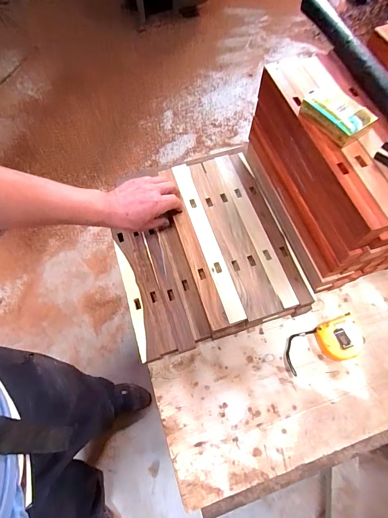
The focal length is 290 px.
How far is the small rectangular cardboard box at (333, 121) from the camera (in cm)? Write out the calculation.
Edge pixels: (310, 91), (362, 135)
Real size ≈ 9.7 cm
Apparent size = sqrt((362 - 310)^2 + (135 - 91)^2) = 68 px
Distance = focal length * real size / apparent size = 290 * 9.7 / 68 = 41.4 cm
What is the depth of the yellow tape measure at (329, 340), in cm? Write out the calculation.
Edge pixels: (285, 360), (360, 331)
Real size ≈ 13.5 cm
Apparent size = sqrt((360 - 285)^2 + (360 - 331)^2) = 80 px
Distance = focal length * real size / apparent size = 290 * 13.5 / 80 = 48.9 cm
